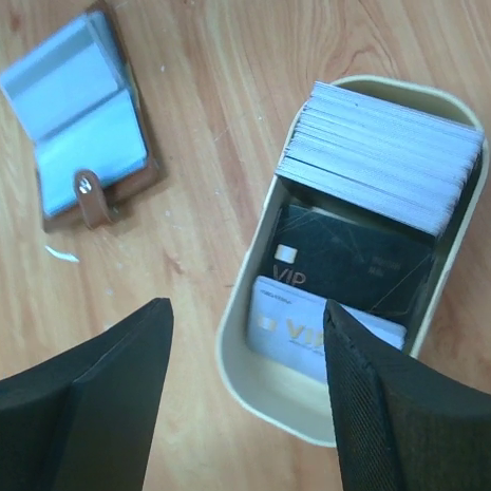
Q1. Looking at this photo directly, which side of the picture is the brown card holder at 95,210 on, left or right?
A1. left

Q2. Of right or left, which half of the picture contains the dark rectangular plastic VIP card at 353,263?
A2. right

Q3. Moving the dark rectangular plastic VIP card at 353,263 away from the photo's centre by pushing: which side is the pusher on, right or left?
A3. left

